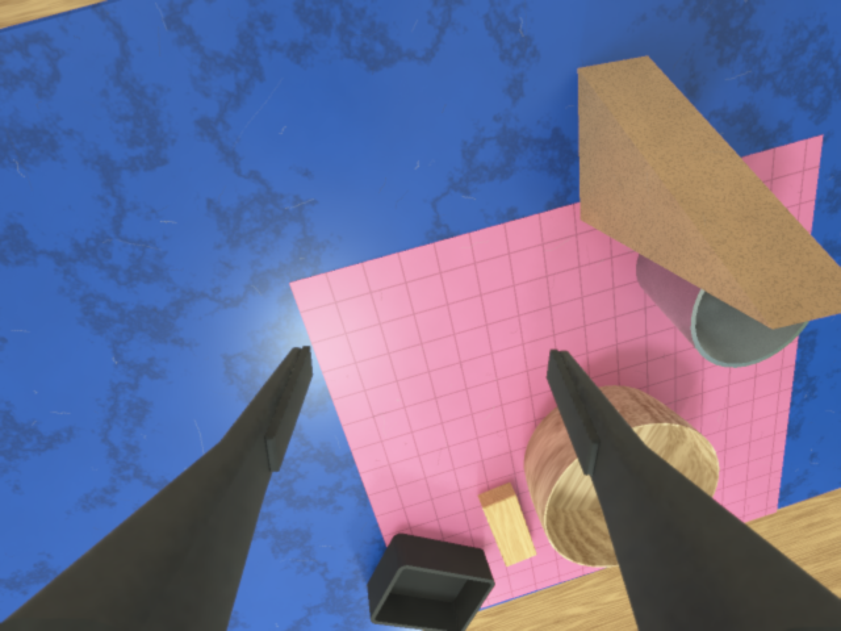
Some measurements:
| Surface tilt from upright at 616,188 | 0° |
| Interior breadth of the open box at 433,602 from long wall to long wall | 6.5 centimetres |
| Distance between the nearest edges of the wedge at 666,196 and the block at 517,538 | 23.3 centimetres |
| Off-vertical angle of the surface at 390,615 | 1° |
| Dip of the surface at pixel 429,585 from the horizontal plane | 0° |
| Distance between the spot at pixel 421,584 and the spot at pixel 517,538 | 10.2 centimetres |
